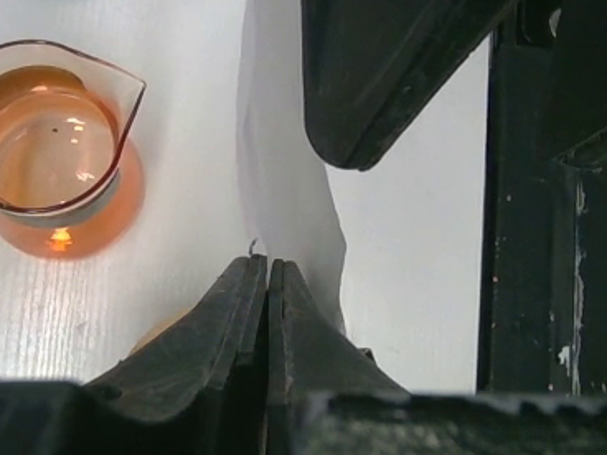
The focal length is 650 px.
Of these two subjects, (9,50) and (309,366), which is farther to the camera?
(9,50)

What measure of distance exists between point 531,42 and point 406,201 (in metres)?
0.160

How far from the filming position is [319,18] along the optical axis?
99mm

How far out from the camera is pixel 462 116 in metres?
0.449

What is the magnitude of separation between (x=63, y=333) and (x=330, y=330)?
30.2 centimetres

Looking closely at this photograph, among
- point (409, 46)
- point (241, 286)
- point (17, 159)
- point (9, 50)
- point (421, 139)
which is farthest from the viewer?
point (421, 139)

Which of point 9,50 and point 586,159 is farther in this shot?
point 9,50

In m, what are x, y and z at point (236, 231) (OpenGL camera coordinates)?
(-0.041, -0.002, -0.396)

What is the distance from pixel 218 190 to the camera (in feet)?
1.302

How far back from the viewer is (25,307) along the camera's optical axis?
0.359 m

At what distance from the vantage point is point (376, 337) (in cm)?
41.2

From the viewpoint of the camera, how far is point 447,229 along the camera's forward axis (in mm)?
435

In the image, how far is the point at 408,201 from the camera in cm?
43.0

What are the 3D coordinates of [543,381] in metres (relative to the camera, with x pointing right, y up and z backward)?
(0.160, -0.102, -0.437)

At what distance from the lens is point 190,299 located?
1.260 feet

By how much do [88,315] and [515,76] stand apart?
0.331 meters

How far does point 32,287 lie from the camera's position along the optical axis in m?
0.362

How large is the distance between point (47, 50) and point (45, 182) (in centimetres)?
12.6

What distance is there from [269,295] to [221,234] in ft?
0.919

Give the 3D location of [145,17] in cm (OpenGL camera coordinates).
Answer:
(-9.9, 13.3, -39.8)

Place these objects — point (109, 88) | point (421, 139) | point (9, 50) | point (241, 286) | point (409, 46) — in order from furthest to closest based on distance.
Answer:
point (421, 139), point (109, 88), point (9, 50), point (241, 286), point (409, 46)

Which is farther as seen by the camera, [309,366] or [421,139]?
[421,139]

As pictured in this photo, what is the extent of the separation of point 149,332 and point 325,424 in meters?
0.352
